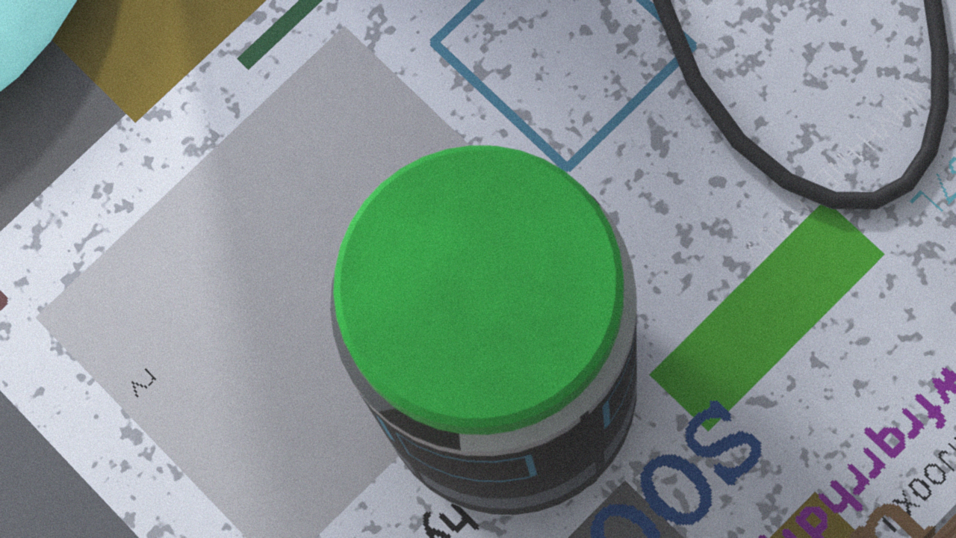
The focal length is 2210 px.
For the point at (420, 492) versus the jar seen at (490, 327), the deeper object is the point at (420, 492).
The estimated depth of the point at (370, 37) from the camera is 756 mm.
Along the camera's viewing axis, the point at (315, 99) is 752 mm out.
